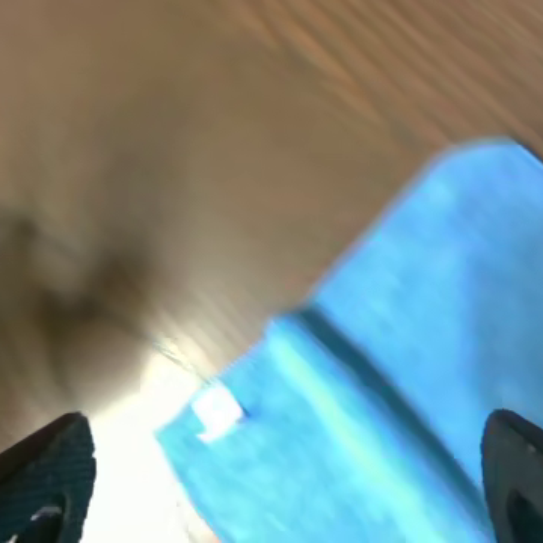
how far from the cloth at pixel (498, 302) are the gripper tips right now
Roughly is fine. I estimate 20 centimetres.
